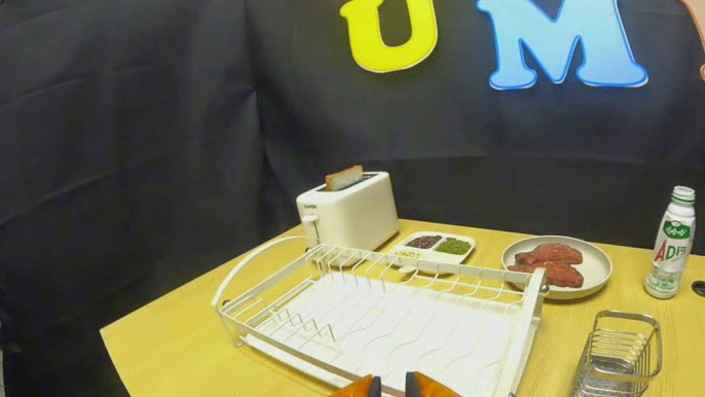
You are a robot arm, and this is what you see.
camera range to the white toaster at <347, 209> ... 66.7 cm.
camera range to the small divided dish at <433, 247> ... 67.9 cm.
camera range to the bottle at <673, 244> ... 31.6 cm.
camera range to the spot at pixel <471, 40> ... 66.9 cm.
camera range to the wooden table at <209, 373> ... 39.3 cm.
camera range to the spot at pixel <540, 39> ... 55.8 cm.
